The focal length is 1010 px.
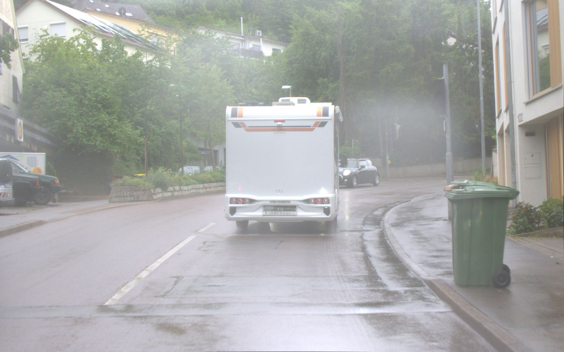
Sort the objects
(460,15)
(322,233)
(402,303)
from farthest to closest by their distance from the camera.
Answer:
(460,15) > (322,233) > (402,303)

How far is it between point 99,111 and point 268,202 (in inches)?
1456

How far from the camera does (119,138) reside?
5532cm

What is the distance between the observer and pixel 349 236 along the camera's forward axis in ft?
64.4

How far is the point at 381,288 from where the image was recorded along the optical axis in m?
11.8

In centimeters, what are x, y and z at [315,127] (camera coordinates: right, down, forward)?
(69, -88, 1984)

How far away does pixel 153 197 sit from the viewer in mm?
35893

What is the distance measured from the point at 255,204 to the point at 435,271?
7343mm

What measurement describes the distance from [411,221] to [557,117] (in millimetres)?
4129

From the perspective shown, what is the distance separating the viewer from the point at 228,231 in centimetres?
2021

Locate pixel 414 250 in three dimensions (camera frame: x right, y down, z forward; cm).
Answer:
(214, 125, 1607)

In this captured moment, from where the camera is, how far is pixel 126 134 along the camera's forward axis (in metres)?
55.4

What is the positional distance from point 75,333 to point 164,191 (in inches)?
1084

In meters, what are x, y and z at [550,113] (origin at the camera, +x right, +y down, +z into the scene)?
(5.84, -1.26, 21.78)

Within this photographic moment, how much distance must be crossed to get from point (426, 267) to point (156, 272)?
363 centimetres

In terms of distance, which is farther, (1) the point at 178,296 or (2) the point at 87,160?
(2) the point at 87,160

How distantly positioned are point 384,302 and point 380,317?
1.02 meters

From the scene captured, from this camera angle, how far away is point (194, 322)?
31.0 ft

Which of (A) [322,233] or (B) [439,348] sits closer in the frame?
(B) [439,348]

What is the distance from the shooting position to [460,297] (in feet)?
34.3

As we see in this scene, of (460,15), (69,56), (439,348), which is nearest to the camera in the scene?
(439,348)

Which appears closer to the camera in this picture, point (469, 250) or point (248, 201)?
point (469, 250)

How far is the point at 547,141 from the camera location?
23716 millimetres
